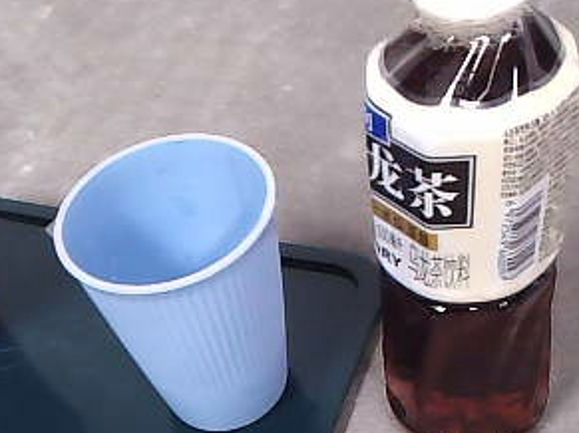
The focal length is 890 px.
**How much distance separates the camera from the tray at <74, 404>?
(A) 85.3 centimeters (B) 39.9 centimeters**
B

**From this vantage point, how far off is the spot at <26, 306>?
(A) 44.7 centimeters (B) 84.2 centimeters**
A

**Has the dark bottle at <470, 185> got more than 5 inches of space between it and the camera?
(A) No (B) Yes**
B

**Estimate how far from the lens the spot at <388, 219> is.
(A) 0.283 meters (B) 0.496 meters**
A

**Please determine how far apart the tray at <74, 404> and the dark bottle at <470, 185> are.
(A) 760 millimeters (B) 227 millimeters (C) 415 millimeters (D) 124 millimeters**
B

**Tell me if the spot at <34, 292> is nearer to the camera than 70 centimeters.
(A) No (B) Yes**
B

